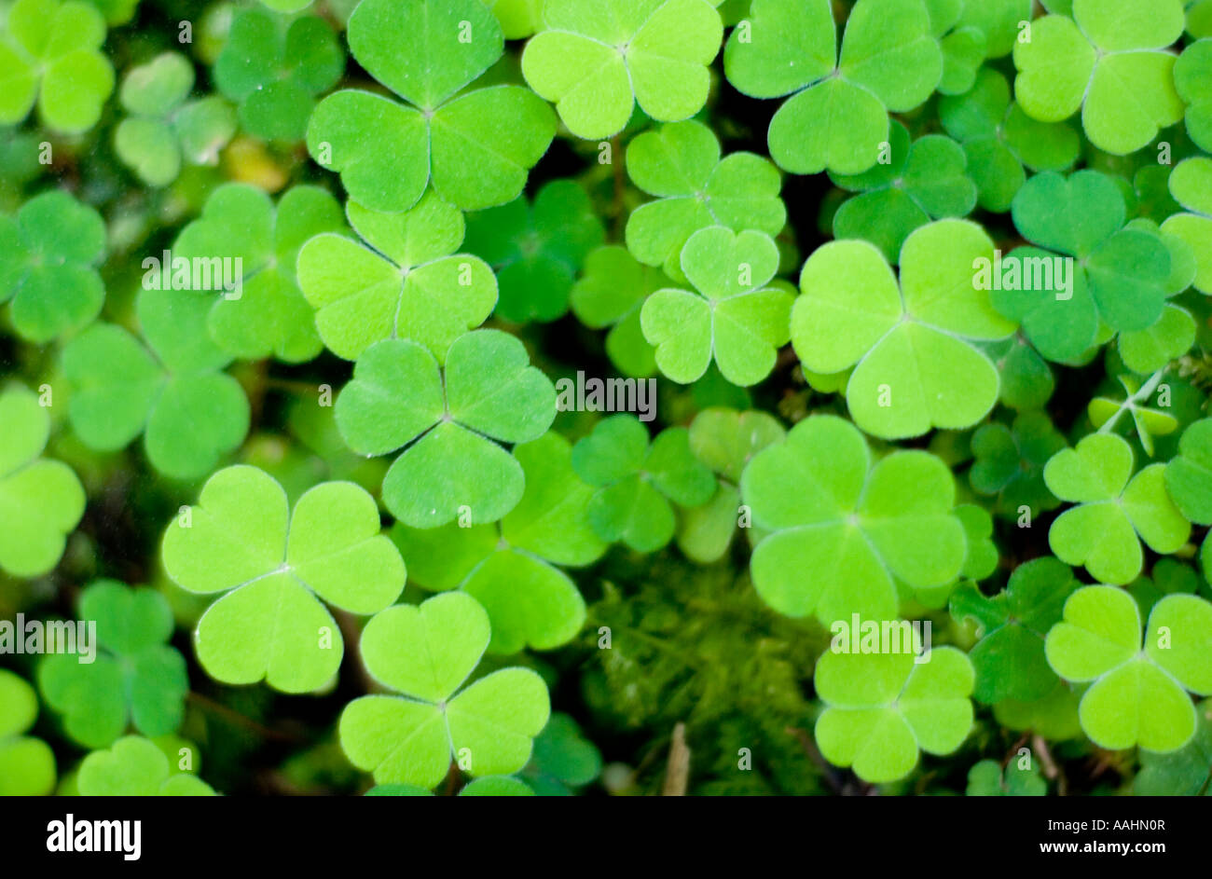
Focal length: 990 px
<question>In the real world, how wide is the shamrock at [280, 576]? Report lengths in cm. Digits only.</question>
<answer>2.8</answer>
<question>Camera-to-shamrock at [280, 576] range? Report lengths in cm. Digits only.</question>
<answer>12.2</answer>
